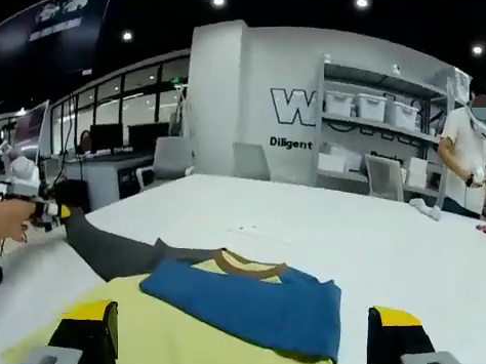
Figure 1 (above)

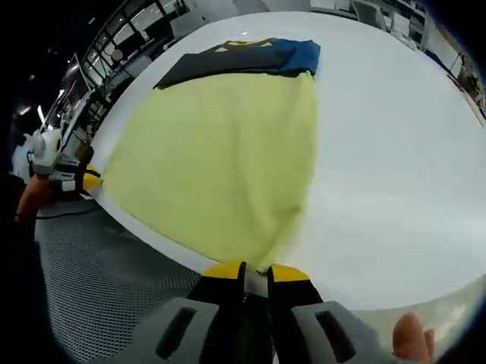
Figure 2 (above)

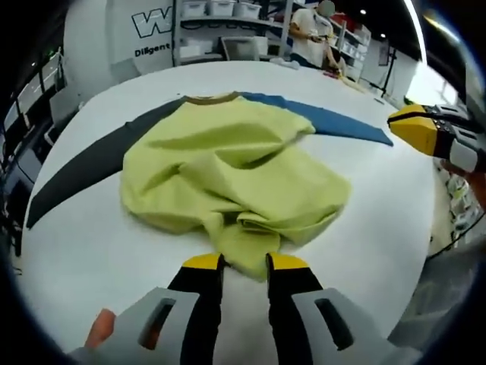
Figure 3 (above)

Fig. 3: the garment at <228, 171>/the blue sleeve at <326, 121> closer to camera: The garment.
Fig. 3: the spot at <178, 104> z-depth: 27 cm.
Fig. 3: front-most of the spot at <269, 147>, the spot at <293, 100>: The spot at <269, 147>.
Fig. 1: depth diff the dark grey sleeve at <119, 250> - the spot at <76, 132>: -361 cm.
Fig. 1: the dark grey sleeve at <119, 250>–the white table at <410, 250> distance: 68 cm.
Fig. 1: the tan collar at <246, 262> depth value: 36 cm.
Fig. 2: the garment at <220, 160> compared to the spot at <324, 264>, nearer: The spot at <324, 264>.
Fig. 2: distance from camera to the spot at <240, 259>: 12 cm.
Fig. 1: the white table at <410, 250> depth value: 41 cm.
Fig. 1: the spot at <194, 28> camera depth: 241 cm.
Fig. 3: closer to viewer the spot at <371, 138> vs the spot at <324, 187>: The spot at <324, 187>.
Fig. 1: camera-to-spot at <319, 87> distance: 179 cm.
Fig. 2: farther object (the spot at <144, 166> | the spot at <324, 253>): The spot at <144, 166>.
